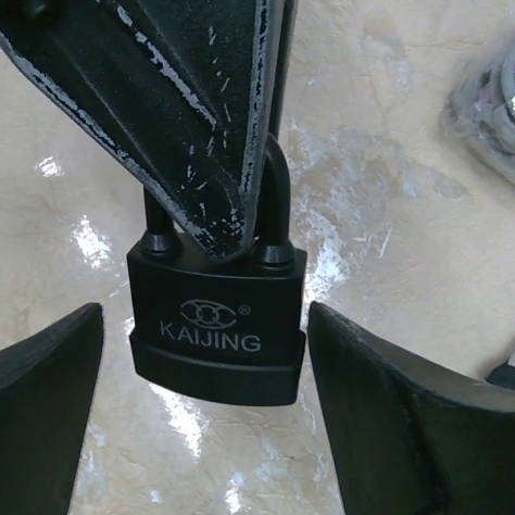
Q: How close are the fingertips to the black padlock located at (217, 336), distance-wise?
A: approx. 2.6 cm
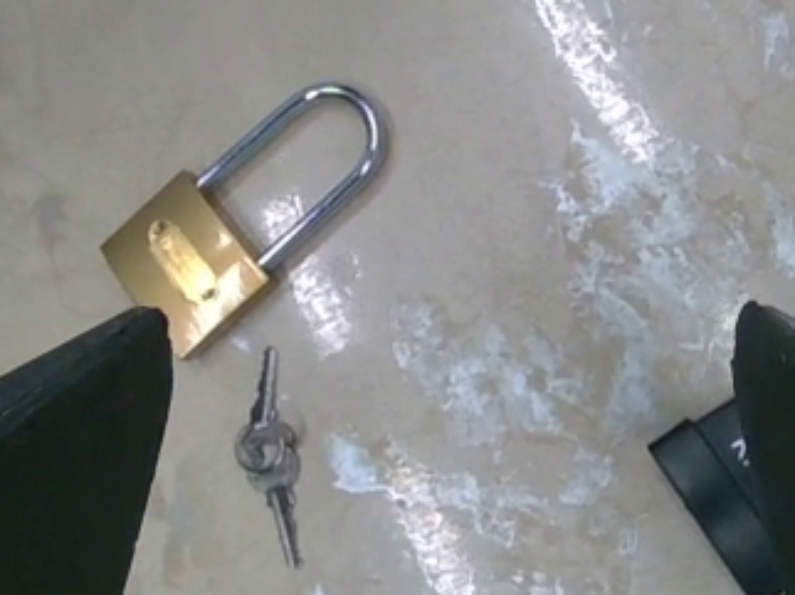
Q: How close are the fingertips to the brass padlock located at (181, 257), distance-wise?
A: approx. 22.9 cm
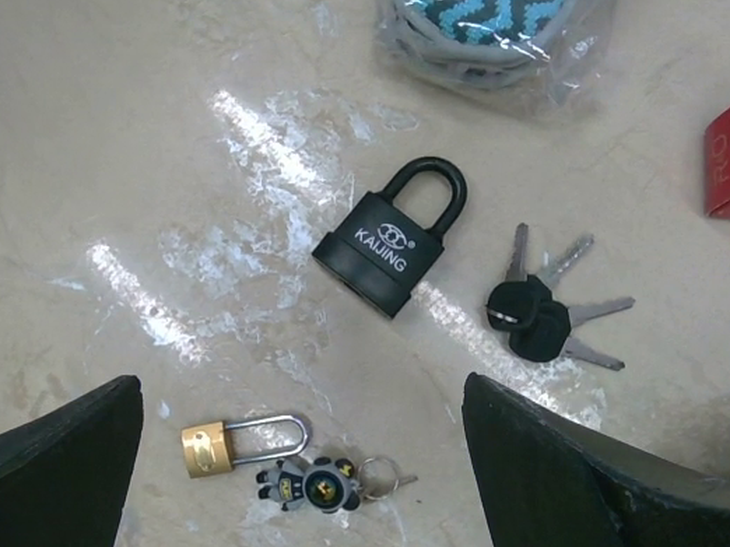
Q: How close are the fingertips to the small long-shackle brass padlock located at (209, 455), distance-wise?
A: approx. 18.4 cm
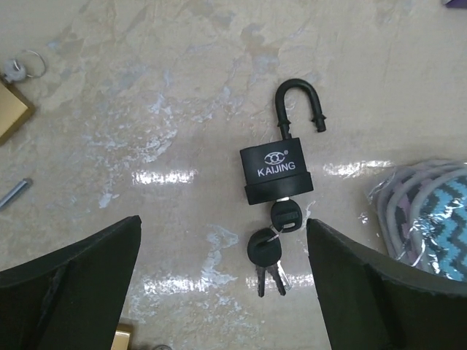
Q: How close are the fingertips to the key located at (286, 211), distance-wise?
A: approx. 10.8 cm
